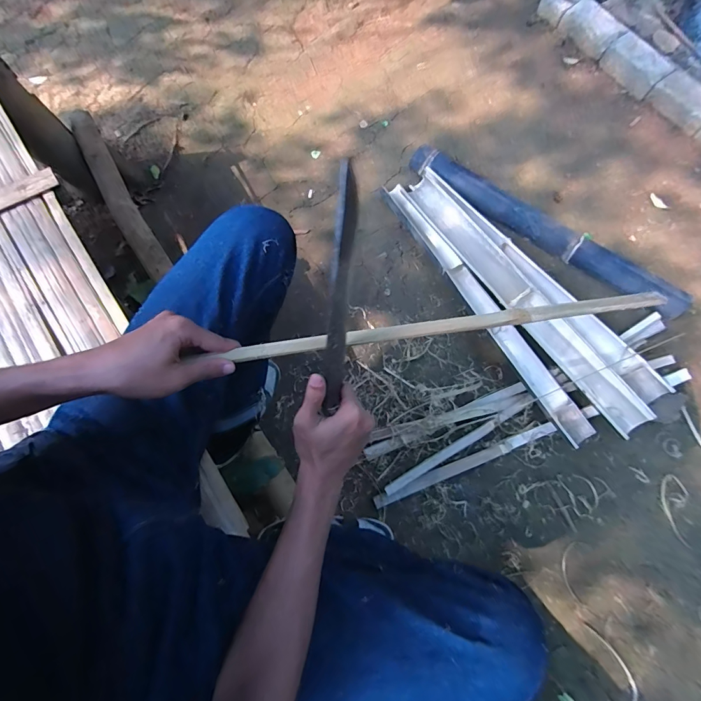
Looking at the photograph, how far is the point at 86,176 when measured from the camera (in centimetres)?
115.3

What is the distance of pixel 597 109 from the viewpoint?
1.38m

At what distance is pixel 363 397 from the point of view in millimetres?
1042

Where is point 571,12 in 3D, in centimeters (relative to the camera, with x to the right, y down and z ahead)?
(82.7, -126.3, 143.4)

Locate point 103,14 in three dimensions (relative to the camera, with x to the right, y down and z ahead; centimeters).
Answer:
(-94.7, -128.7, 147.3)

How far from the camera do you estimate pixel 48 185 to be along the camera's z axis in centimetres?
69.1

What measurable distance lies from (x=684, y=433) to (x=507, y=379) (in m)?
0.47

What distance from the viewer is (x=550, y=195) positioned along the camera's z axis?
126.6 cm

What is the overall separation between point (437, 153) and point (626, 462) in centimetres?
106.1

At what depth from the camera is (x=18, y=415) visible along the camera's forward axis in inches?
12.97

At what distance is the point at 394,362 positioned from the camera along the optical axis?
1.07 metres

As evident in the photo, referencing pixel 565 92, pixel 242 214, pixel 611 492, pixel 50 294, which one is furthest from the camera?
pixel 565 92

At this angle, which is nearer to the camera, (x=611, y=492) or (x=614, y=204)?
(x=611, y=492)

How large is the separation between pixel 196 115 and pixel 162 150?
0.596 ft

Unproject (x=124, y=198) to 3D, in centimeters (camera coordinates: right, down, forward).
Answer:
(-59.4, -40.0, 100.9)

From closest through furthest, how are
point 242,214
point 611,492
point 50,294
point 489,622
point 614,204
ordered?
1. point 489,622
2. point 242,214
3. point 50,294
4. point 611,492
5. point 614,204

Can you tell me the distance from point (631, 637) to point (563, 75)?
1.79 m

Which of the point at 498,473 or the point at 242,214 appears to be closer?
the point at 242,214

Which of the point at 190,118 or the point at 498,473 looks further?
the point at 190,118

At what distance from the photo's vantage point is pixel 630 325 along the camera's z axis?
1120 mm

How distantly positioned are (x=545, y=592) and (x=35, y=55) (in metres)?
2.27

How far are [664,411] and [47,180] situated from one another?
147.6 cm

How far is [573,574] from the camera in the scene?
3.091 feet
